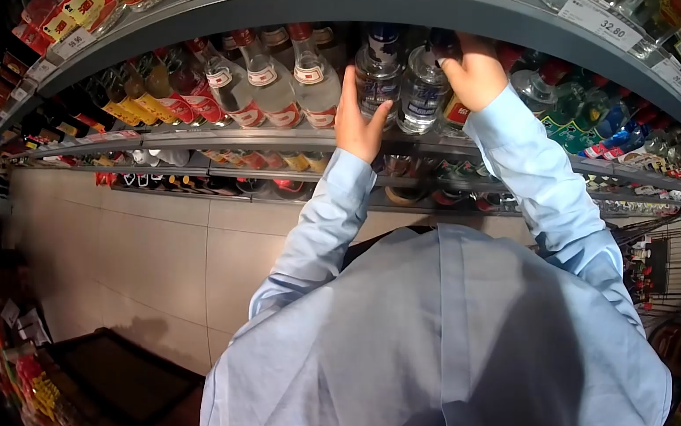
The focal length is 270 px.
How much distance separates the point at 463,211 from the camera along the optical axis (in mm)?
1097

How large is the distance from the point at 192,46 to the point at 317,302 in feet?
1.15

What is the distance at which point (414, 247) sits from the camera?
0.819ft

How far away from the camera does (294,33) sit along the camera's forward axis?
0.26 meters

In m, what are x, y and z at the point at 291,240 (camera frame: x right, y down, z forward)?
(-0.068, 0.039, 0.376)

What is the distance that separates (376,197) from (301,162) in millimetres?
550

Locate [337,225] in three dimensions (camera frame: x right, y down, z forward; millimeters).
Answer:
(-4, 16, 364)

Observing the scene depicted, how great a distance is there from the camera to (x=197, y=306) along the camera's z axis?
137.3 cm

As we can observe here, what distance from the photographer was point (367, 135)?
13.65 inches

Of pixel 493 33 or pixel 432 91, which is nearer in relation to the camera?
pixel 493 33

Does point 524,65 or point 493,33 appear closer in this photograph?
point 493,33

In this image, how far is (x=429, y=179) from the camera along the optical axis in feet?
2.61

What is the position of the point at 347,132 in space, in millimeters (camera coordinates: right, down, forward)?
(8, -106, 346)

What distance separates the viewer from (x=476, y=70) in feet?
0.70

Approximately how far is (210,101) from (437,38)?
38.2 centimetres

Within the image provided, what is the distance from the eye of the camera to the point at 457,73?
23.4cm

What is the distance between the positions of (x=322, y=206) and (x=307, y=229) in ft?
0.12

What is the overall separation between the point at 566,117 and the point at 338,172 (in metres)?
0.39

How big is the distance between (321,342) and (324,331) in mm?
11

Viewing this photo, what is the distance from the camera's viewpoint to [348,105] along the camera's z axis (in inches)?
13.41
